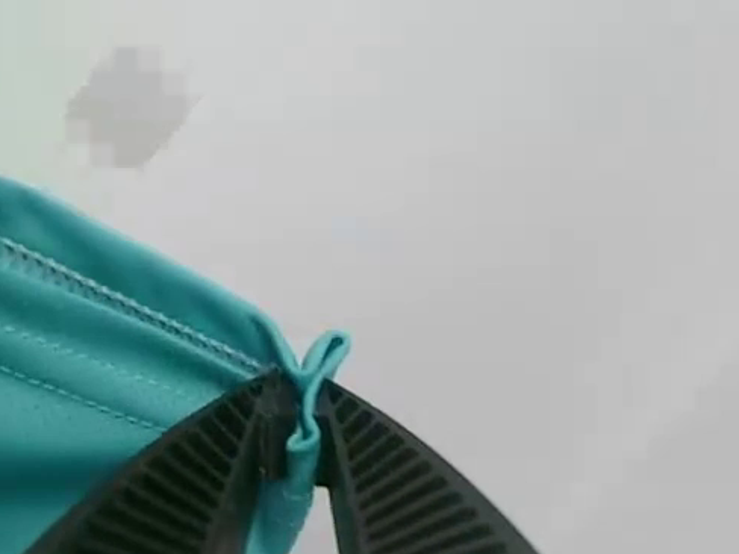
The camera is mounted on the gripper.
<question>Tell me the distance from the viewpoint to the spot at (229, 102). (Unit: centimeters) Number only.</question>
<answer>40.4</answer>
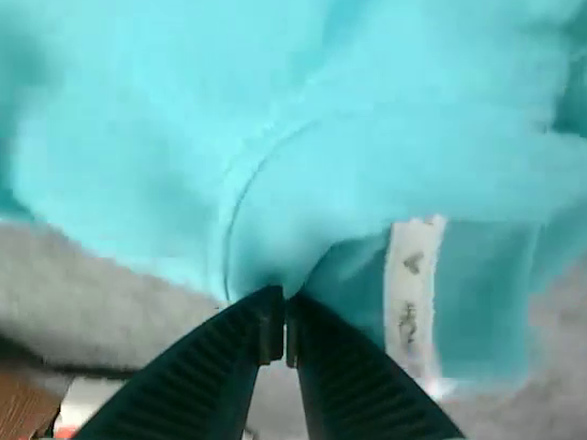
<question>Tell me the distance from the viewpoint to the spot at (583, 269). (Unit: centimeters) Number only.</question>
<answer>14.6</answer>
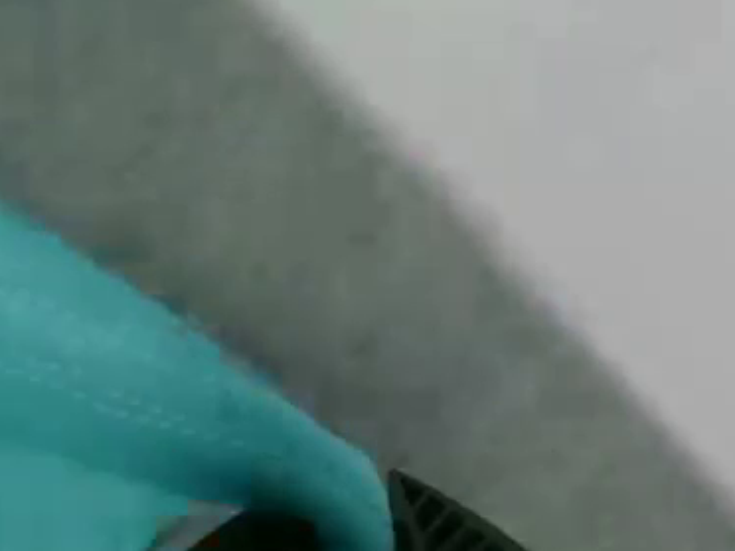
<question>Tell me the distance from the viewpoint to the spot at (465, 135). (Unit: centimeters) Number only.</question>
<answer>34.0</answer>
